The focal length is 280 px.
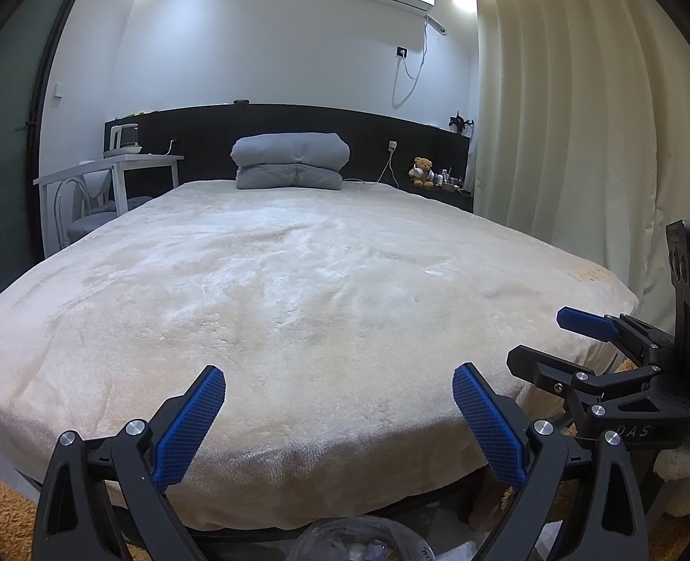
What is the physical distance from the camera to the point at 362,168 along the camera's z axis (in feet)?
6.792

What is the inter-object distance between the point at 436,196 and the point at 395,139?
0.560 m

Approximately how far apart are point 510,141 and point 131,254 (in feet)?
7.319

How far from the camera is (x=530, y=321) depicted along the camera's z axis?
1.102ft

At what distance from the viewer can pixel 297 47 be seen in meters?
1.599

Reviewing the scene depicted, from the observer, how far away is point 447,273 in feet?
1.398

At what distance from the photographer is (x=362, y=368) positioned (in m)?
0.245

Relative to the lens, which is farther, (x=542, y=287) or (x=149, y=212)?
(x=149, y=212)

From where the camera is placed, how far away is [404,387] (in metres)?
0.233

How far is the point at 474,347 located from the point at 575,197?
1395mm

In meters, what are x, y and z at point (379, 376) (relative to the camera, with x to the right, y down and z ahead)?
(0.031, 0.084, 0.239)

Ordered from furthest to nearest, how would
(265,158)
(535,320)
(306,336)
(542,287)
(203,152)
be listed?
1. (203,152)
2. (265,158)
3. (542,287)
4. (535,320)
5. (306,336)

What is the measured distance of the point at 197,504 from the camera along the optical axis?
155 mm

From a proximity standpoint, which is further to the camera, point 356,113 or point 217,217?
point 356,113

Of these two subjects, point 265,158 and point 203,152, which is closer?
point 265,158

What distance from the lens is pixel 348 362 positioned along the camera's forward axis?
24.9 cm

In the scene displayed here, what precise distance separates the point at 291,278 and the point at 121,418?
0.854ft

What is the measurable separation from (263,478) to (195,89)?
229.2cm

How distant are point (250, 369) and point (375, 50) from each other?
249.5 cm

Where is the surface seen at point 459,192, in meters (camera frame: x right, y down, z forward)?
(0.935, -0.719, 2.116)

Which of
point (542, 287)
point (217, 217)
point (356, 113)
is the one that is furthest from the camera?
point (356, 113)

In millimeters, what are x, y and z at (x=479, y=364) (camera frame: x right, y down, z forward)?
(140, 86, 263)

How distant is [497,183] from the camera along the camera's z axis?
71.36 inches
